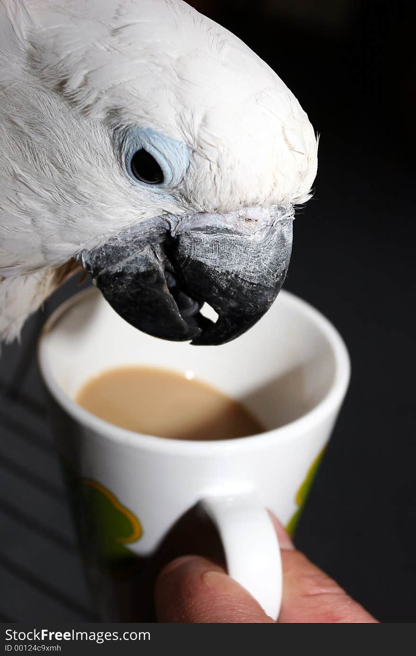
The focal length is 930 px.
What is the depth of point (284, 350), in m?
0.300
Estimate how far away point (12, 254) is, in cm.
25.3
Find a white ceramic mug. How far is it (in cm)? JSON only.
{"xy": [186, 469], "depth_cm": 24.4}
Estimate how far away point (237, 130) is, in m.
0.217
